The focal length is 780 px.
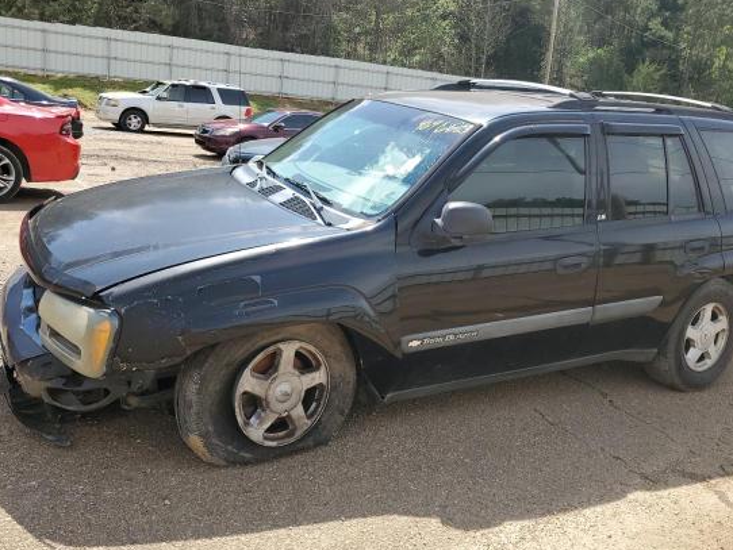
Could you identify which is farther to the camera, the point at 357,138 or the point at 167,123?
the point at 167,123

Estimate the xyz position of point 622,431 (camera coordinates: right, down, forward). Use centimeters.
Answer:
(150, 92, 453)

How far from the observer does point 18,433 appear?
3748mm

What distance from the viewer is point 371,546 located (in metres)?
3.20

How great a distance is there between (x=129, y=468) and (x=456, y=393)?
2016mm

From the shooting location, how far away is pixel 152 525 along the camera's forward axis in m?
3.16

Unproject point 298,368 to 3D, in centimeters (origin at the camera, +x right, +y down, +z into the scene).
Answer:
(-32, 44, 373)

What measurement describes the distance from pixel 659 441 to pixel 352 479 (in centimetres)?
193

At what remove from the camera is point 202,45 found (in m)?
33.9

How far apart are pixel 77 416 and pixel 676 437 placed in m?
3.32

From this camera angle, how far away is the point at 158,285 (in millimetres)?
3242

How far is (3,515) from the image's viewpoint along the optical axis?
10.3 feet

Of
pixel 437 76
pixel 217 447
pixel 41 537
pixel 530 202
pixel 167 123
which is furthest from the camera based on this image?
pixel 437 76

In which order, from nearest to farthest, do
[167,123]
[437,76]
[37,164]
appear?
[37,164] < [167,123] < [437,76]

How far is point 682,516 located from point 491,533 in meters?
1.01

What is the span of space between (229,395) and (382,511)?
33.6 inches

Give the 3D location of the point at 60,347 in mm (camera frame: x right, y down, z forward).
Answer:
(-1293, 309, 3347)

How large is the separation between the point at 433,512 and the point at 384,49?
169 ft

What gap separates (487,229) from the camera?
12.5ft

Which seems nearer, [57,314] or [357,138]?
[57,314]

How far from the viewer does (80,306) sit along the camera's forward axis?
327cm

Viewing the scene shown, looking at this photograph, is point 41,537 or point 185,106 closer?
point 41,537

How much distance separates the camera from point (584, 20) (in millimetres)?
60966
